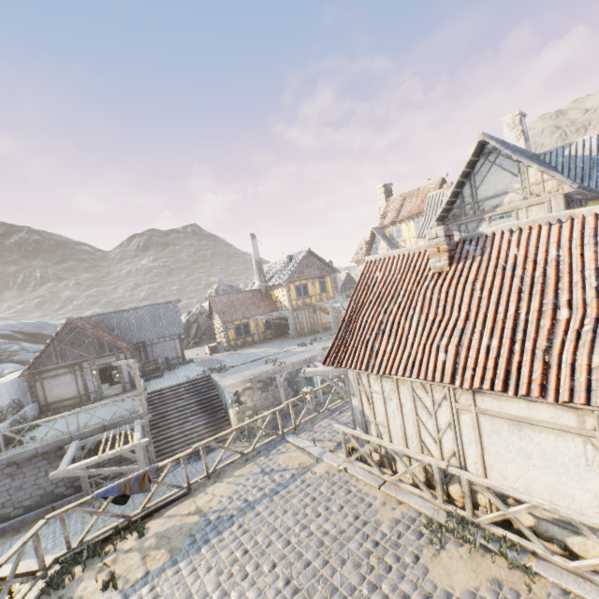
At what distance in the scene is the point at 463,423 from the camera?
625cm

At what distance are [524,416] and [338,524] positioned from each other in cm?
461

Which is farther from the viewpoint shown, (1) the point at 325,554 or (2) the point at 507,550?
(1) the point at 325,554

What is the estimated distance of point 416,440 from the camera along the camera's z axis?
726 cm

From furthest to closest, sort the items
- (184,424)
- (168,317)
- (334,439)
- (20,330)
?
(20,330) → (168,317) → (184,424) → (334,439)

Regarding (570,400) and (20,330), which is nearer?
(570,400)

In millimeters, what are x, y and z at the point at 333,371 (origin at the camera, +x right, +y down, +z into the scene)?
(1006, 2109, 8820)

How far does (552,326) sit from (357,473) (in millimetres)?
6027

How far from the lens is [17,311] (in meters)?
72.6

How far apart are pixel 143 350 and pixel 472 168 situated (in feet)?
91.0

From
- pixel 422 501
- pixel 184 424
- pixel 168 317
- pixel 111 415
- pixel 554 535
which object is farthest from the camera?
pixel 168 317

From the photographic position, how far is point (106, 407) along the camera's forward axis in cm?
1898

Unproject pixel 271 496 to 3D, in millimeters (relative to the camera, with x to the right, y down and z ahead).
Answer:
(-750, 5355, 8141)

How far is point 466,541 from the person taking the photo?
229 inches

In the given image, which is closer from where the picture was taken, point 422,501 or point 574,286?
point 574,286

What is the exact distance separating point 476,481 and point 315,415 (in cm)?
696

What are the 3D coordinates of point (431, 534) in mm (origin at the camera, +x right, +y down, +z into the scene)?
(2720, 4835, 6152)

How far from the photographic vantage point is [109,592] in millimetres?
6172

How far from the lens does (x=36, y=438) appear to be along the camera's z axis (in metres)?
15.8

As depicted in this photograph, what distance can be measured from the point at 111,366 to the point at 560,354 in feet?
93.2

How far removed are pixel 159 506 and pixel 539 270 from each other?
11.2m

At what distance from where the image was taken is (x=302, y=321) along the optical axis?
31578 mm

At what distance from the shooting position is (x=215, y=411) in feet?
66.3
